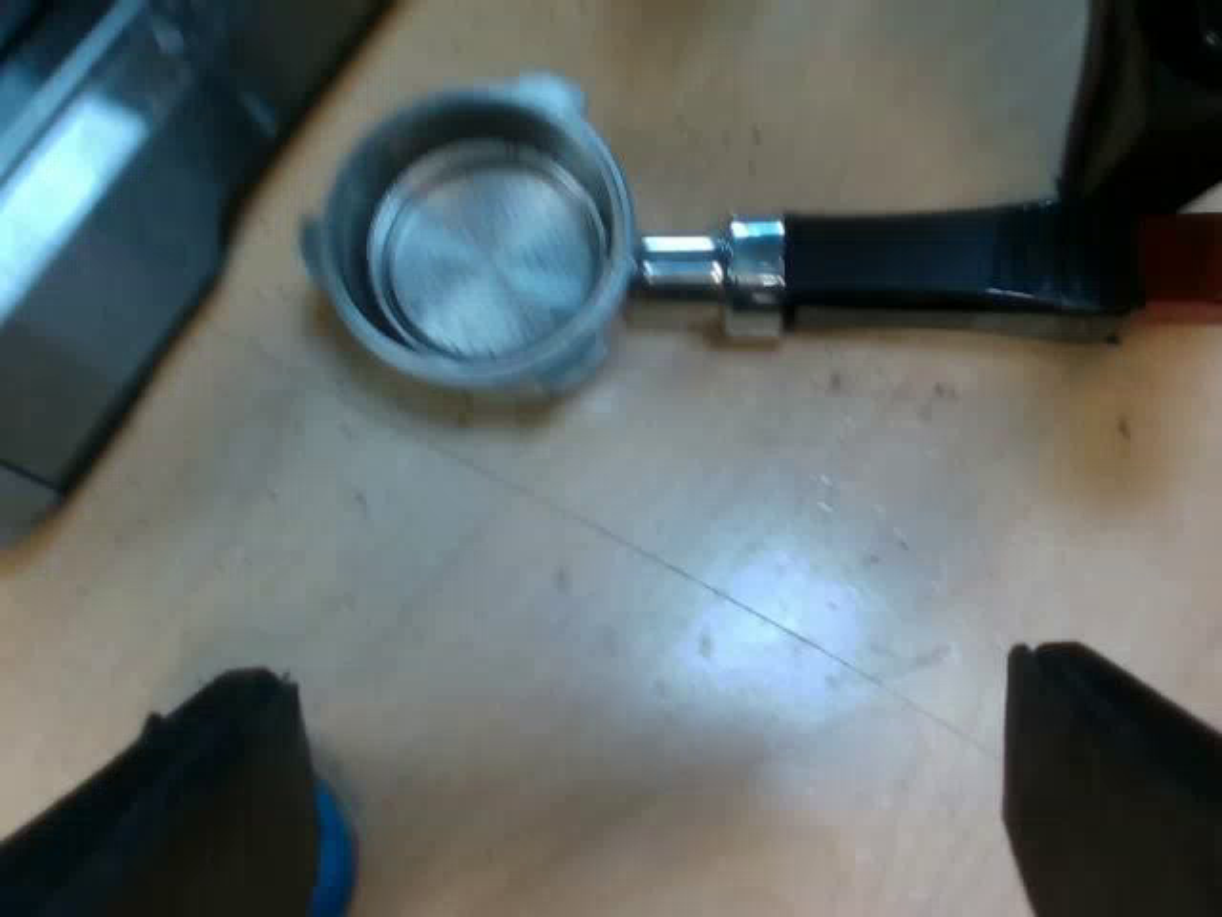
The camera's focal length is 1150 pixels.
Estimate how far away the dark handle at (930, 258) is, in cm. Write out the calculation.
Real span ≈ 6.9 cm
Opposite edges: (787, 258), (1137, 258)
Span in the image = 1137 - 787 = 350 px
Depth = focal length · real span / span in the image = 1150 · 6.9 / 350 = 22.7 cm
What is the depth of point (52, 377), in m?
0.213
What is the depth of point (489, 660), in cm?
23.5
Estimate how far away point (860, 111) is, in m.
0.264
